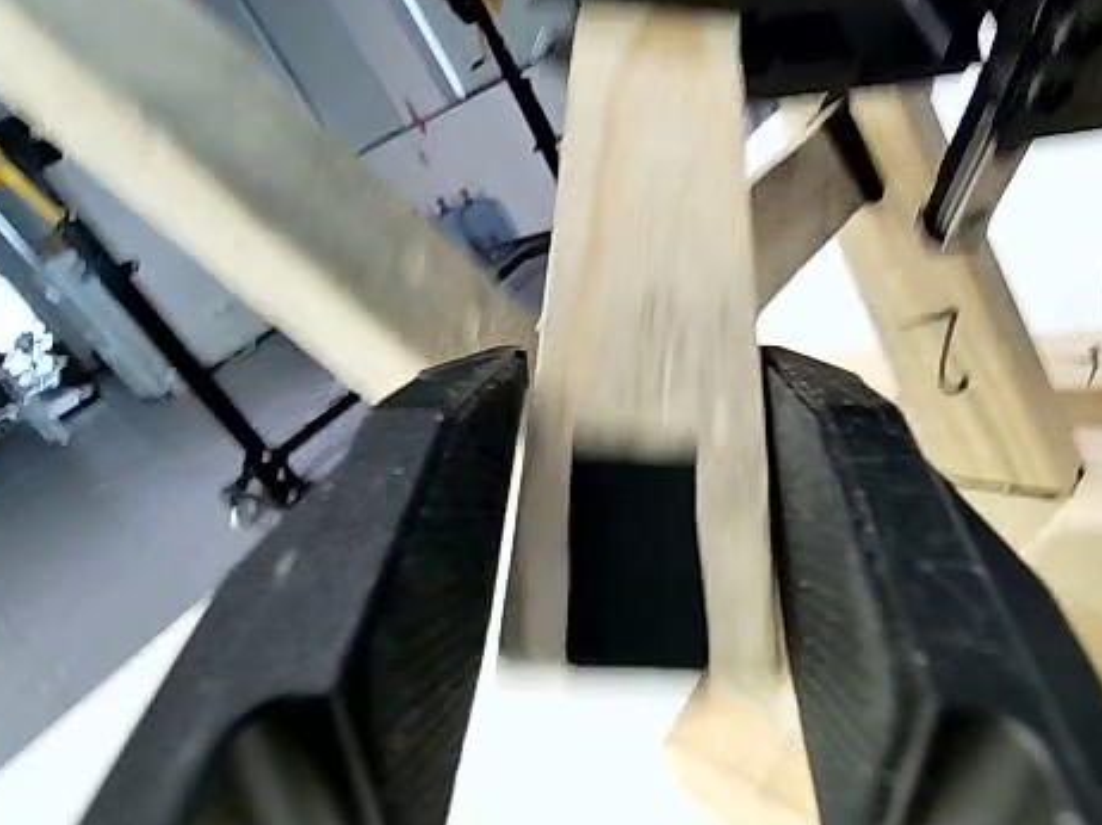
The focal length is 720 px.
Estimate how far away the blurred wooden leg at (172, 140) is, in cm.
9.7
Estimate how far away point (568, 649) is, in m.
0.081
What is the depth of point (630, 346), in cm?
9.6
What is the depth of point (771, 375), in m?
0.091
